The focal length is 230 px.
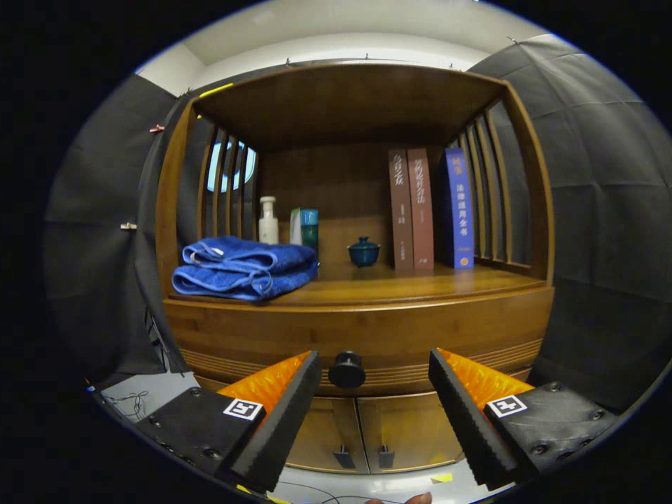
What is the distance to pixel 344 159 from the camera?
571mm

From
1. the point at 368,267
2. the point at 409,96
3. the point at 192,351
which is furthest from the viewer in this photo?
the point at 368,267

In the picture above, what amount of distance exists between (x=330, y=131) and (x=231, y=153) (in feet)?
0.783

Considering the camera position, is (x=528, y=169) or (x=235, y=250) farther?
(x=235, y=250)

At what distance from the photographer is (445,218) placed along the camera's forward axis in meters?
0.416

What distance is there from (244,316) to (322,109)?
43.4cm

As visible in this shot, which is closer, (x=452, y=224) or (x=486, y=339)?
(x=486, y=339)

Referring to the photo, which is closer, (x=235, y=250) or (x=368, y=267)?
(x=235, y=250)

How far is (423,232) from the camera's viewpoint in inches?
15.76

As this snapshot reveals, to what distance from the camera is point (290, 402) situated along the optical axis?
82mm

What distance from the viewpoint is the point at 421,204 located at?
397 mm

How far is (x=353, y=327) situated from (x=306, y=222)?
310 mm

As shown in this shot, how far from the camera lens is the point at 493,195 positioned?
1.094 feet

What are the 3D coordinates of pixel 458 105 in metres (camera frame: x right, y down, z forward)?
(0.215, -0.336, 0.308)

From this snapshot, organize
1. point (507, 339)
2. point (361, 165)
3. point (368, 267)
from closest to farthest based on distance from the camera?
point (507, 339), point (368, 267), point (361, 165)

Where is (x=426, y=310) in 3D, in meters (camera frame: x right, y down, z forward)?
(0.089, 0.068, 0.210)

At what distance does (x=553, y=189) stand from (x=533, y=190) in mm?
603

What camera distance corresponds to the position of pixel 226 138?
0.394 meters

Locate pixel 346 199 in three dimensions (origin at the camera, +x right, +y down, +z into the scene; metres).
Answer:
(0.025, -0.155, 0.580)

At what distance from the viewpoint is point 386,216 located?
0.568m

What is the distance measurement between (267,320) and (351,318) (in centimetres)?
9.3

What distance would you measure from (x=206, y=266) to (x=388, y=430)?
37.4 cm

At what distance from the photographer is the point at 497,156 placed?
0.288 m
